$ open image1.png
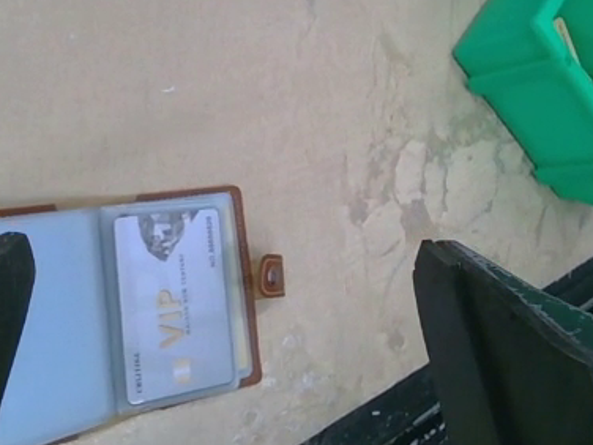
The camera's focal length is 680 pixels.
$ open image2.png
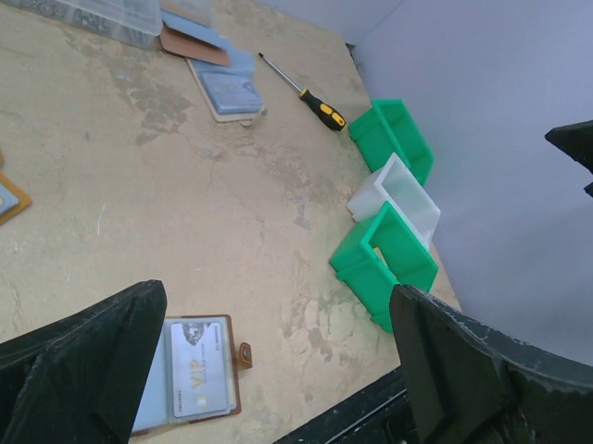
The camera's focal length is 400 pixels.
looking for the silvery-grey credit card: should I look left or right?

left

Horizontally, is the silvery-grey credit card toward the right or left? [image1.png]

left

